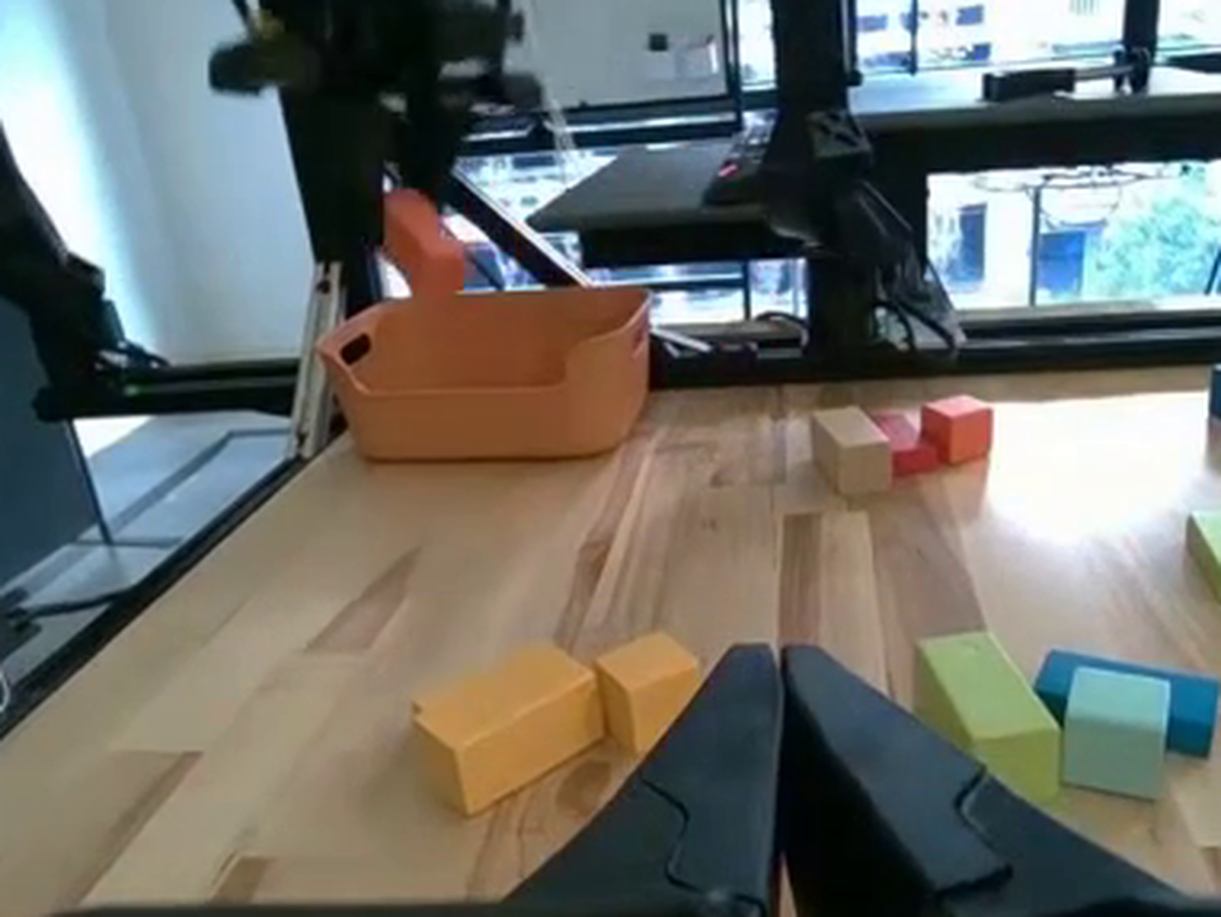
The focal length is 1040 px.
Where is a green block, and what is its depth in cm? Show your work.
Position in the image: (982, 710)
Edges: (929, 640), (1050, 801)
Apparent size = sqrt((1050 - 929)^2 + (801 - 640)^2) = 201 px
Physical size: about 6.7 cm
Distance = focal length * physical size / apparent size = 1040 * 6.7 / 201 = 34.7 cm
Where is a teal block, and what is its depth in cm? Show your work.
Position in the image: (1120, 704)
Edges: (1109, 791), (1121, 676)
Apparent size = sqrt((1121 - 1109)^2 + (791 - 676)^2) = 116 px
Physical size: about 3.7 cm
Distance = focal length * physical size / apparent size = 1040 * 3.7 / 116 = 33.2 cm
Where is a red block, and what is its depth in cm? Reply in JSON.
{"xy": [912, 448], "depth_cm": 58.3}
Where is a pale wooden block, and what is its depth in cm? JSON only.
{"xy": [848, 445], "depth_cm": 55.5}
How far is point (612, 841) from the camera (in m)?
0.065
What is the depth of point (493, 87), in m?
0.585
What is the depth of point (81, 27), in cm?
292.2
